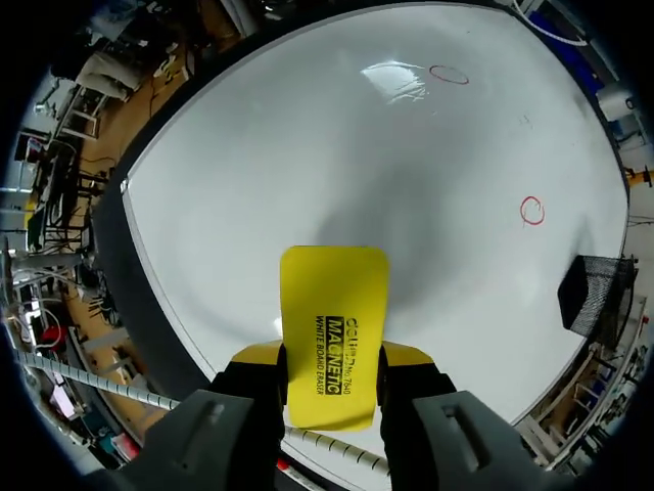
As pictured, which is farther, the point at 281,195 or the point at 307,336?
the point at 281,195

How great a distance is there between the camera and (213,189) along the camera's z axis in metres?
0.161

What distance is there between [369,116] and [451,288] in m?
0.152

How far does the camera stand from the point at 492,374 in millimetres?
144

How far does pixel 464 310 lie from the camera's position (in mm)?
147

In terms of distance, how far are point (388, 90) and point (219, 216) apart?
0.599 feet

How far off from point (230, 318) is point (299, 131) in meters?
0.166

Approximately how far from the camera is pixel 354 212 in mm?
152

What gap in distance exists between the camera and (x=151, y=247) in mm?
170

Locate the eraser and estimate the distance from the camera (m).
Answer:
(332, 298), 0.088 m

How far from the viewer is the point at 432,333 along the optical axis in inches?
5.88

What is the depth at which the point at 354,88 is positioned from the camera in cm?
14.8

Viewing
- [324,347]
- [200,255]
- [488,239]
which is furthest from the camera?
[200,255]

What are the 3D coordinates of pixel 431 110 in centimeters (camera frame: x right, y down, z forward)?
(8.6, -12.1, 14.4)

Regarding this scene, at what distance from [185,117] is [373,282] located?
25.4 cm

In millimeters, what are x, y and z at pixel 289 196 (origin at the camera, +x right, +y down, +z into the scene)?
(-32, -40, 156)

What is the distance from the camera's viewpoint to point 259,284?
0.160 m

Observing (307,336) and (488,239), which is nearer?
(307,336)
